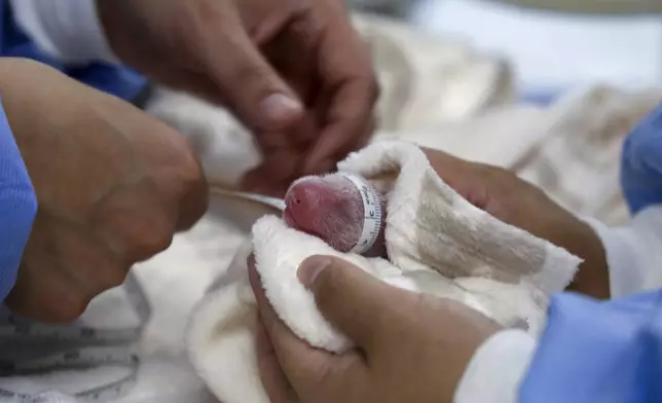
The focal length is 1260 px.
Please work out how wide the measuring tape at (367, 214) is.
Somewhere near 0.3 in.
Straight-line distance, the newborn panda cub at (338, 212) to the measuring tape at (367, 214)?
Around 0.5 in, point to point.
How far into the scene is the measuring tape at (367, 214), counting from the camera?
20.1 in, roughly.
